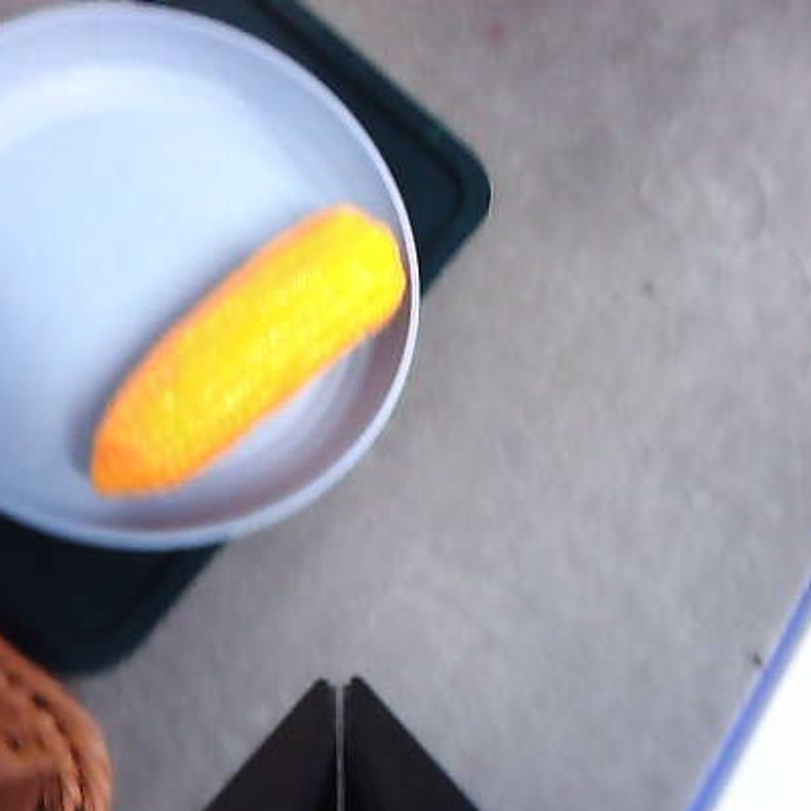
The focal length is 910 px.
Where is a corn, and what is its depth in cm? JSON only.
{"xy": [322, 286], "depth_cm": 33.2}
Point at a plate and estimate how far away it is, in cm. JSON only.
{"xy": [91, 159], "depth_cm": 36.6}
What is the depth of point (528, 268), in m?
0.403
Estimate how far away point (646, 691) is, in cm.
37.0
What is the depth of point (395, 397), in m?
0.343
